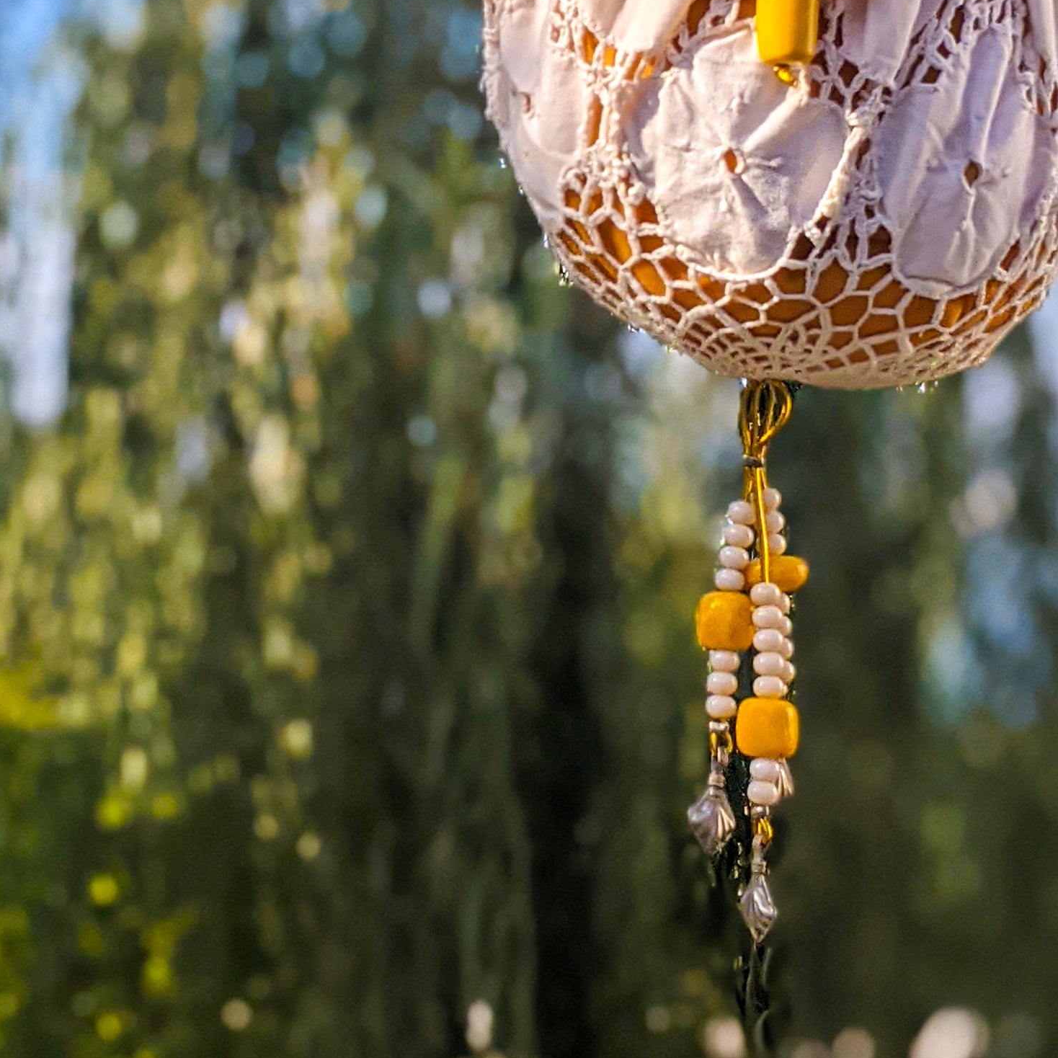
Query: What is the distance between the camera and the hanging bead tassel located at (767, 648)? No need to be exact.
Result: Approx. 17 inches.
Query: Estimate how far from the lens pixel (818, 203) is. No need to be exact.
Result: Approx. 16 inches.
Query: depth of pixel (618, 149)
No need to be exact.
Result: Approx. 16 inches.
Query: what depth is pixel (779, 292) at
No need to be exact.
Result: Approx. 16 inches.
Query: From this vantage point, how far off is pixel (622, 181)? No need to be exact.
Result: Approx. 16 inches.
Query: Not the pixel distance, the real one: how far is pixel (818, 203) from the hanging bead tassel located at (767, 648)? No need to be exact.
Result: Approx. 3 inches.
